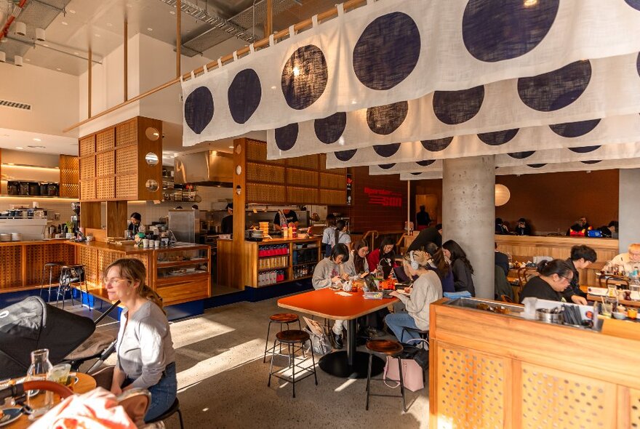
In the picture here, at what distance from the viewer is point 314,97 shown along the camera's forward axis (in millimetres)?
2572

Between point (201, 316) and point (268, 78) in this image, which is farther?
point (201, 316)

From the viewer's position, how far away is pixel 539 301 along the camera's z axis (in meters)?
2.69

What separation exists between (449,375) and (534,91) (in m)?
2.40

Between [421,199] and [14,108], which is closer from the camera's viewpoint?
[14,108]

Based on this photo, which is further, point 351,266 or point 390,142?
point 351,266

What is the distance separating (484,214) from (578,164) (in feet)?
10.8

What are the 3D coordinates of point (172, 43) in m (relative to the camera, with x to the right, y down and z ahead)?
(-2.83, -3.26, 6.84)

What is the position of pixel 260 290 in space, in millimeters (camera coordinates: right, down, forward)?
(-1274, 1634, 7699)

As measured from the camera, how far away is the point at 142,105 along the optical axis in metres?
6.49

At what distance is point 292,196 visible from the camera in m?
9.16

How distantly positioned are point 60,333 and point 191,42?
215 inches

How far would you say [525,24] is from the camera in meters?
1.70

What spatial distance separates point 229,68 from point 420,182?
13.6m

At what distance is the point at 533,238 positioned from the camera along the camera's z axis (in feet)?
27.5

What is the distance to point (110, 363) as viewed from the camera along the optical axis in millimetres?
4453

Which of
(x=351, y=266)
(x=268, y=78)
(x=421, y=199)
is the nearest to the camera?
(x=268, y=78)

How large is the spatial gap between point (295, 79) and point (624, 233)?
8.39 meters

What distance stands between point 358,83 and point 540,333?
2.00 metres

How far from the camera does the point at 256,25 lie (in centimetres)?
567

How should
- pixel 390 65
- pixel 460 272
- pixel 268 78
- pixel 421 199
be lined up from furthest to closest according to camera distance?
pixel 421 199, pixel 460 272, pixel 268 78, pixel 390 65

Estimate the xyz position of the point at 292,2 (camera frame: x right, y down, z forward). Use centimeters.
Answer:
(-37, -290, 491)

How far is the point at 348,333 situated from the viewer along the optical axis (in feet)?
14.0
